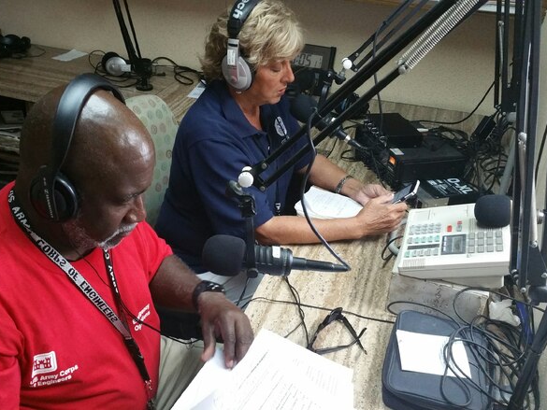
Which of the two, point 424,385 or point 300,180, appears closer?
point 424,385

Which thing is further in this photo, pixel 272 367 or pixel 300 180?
pixel 300 180

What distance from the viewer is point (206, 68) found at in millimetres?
1596

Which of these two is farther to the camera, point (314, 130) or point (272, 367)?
point (272, 367)

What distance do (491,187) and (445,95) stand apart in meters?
0.80

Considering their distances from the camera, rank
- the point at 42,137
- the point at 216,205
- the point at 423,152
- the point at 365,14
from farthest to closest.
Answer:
the point at 365,14 → the point at 423,152 → the point at 216,205 → the point at 42,137

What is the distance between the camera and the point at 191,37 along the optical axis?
100 inches

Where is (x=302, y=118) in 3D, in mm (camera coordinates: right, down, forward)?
(86, -260, 1634)

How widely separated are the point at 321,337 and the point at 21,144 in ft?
2.27

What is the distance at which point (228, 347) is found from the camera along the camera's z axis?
1.05 metres

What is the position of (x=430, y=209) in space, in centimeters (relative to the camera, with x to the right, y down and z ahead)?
(39, 1, 137)

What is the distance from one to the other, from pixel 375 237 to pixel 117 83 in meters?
1.44

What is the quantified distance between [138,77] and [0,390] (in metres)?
1.81

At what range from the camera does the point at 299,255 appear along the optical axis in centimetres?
143

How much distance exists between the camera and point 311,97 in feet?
6.02

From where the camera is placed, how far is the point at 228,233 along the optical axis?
56.4 inches

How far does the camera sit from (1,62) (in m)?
2.47

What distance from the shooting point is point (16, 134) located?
8.15 ft

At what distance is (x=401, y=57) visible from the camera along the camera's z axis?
709 millimetres

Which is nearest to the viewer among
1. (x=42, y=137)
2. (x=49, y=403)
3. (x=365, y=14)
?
(x=42, y=137)

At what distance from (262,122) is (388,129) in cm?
44

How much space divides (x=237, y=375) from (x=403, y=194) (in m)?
0.80

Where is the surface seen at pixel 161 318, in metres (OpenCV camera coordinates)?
(-0.27, 0.27, 1.30)
